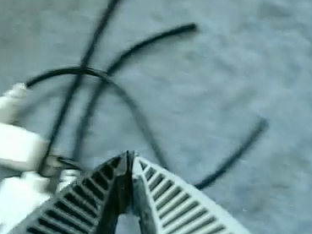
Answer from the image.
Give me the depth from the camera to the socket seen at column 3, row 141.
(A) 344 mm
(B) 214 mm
B
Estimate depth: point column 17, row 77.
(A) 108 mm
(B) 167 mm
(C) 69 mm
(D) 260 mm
D
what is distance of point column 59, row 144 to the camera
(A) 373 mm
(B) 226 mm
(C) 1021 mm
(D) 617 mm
B
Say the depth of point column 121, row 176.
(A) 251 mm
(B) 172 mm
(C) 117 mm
C
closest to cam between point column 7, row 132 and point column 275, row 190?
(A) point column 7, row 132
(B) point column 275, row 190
B
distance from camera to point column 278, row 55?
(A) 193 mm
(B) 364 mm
A
